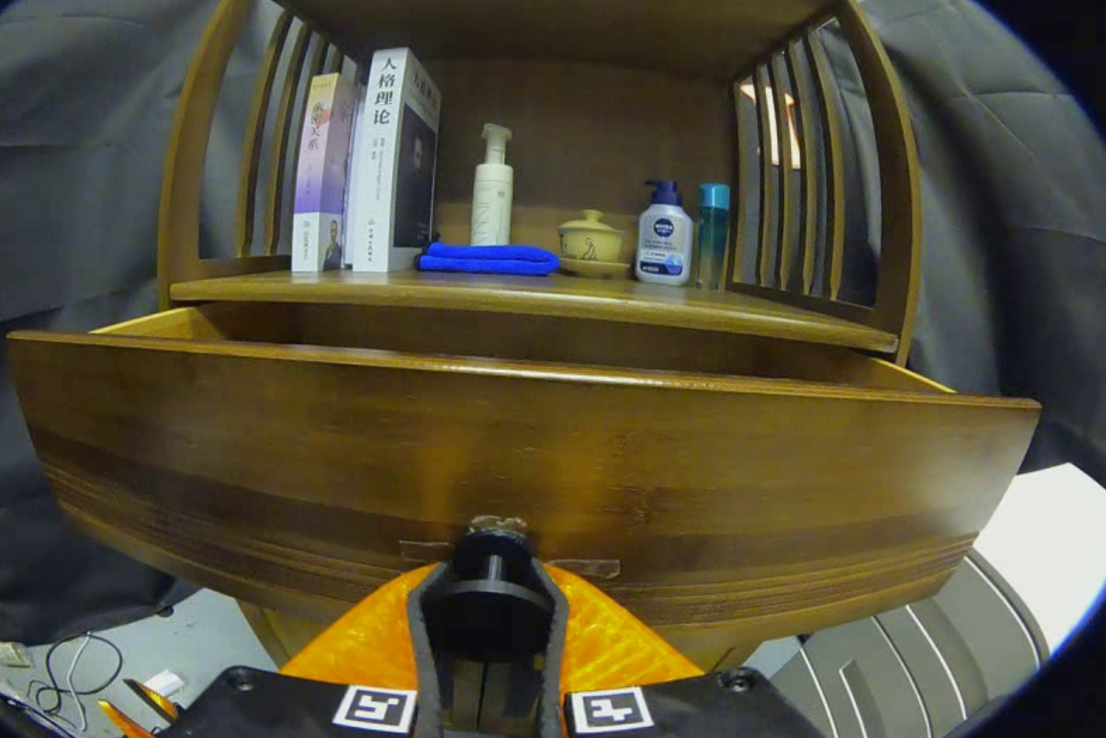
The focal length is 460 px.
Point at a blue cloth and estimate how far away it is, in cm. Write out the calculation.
Position in the image: (529, 260)
Edge pixels: (421, 256), (558, 261)
Size in the image = √((558 − 421)² + (261 − 256)²) = 137 px
True size ≈ 13.6 cm
Distance = focal length × true size / size in the image = 460 × 13.6 / 137 = 45.7 cm
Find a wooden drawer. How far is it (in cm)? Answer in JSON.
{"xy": [280, 440], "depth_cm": 14.0}
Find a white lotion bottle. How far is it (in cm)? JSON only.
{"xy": [492, 194], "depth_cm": 46.9}
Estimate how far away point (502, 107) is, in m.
0.51
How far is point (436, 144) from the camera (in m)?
0.53
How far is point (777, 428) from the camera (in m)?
0.12
